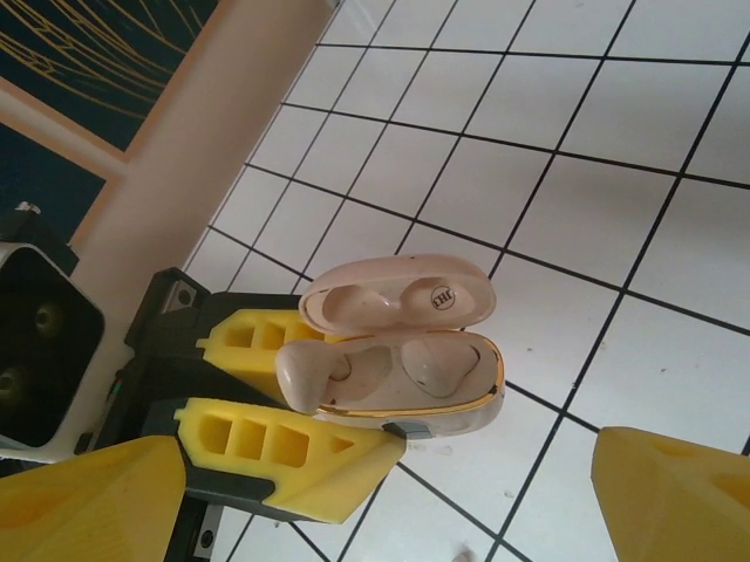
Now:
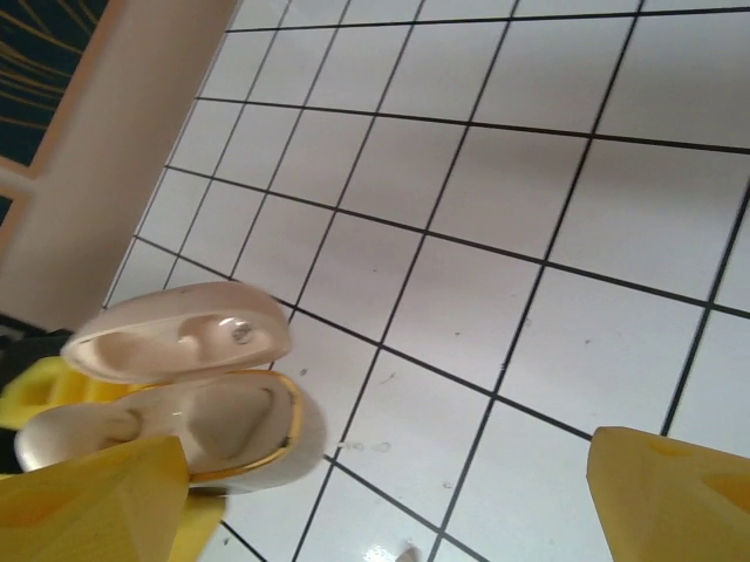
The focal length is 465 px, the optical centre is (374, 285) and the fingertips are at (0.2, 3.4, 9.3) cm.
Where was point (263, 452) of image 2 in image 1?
[474, 396]
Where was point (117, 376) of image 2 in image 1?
[326, 327]
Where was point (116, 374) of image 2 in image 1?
[326, 325]
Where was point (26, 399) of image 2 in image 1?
[228, 342]
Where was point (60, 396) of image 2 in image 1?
[259, 342]
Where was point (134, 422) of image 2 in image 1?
[347, 365]
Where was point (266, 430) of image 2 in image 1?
[476, 378]
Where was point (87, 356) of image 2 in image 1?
[315, 305]
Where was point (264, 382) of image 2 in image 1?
[471, 340]
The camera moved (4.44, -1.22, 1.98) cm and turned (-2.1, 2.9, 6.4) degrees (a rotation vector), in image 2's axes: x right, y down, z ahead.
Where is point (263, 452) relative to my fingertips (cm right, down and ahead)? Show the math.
Same point in image 1: (474, 396)
Lens distortion: small
Corrected for the turn = (474, 396) rotated by (2.1, -2.9, -6.4) degrees = (460, 367)
Shift in x = 460 − 263 = 197 px
Pixels from centre = 460 − 374 = 86 px
Depth = (focal length × move right − pixels from centre × move ahead) / shift = (465 × 4.44 − 86 × 1.98) / 197 = (2064.6 − 170.28) / 197 = 1894.32 / 197 = 9.6 cm
Right of the camera = (x − centre x) × depth / focal length = (263 − 374) × 9.6 / 465 = -2.3 cm
Down from the camera = (y − centre y) × depth / focal length = (452 − 285) × 9.6 / 465 = 3.4 cm
Offset = (right, down, depth) − fingertips = (-2.3, 3.4, 9.6) − (0.2, 3.4, 9.3) = (-2.5, 0.0, 0.3) cm
Between the fingers? maybe
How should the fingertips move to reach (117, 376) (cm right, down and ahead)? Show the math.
Same point in image 1: (326, 327)
Lens distortion: small
Corrected for the turn = (326, 327) rotated by (2.1, -2.9, -6.4) degrees = (306, 317)
Shift in x = 306 − 117 = 189 px
Pixels from centre = 306 − 374 = -68 px
Depth = (focal length × move right − pixels from centre × move ahead) / shift = (465 × 4.44 − (-68) × 1.98) / 189 = (2064.6 − (-134.64)) / 189 = 2199.24 / 189 = 11.6 cm
Right of the camera = (x − centre x) × depth / focal length = (117 − 374) × 11.6 / 465 = -6.4 cm
Down from the camera = (y − centre y) × depth / focal length = (376 − 285) × 11.6 / 465 = 2.3 cm
Offset = (right, down, depth) − fingertips = (-6.4, 2.3, 11.6) − (0.2, 3.4, 9.3) = (-6.6, -1.1, 2.3) cm
Between the fingers? no
